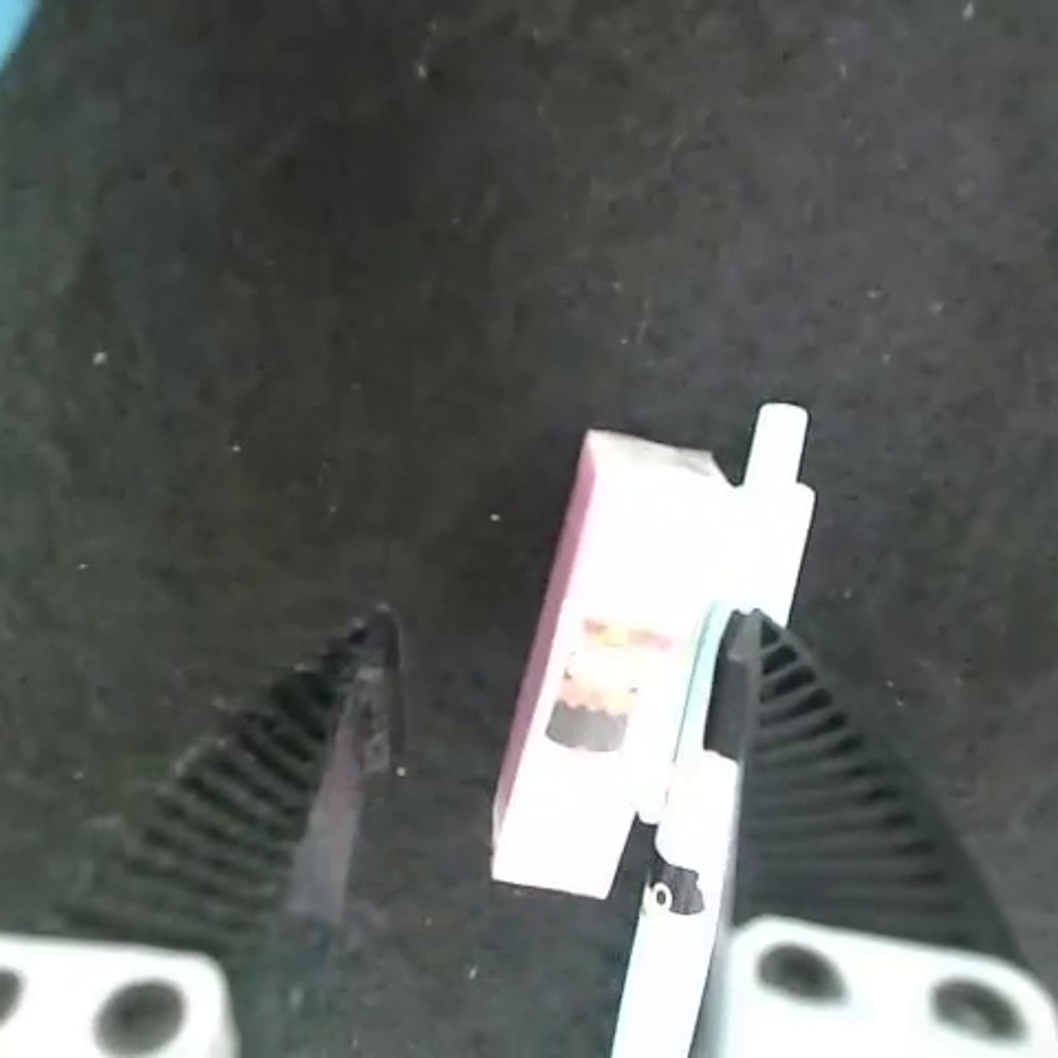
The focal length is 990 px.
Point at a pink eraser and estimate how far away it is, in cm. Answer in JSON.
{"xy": [644, 545], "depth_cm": 11.7}
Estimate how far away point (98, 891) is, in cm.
8.7
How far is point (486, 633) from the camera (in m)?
0.134
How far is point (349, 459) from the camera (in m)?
0.126
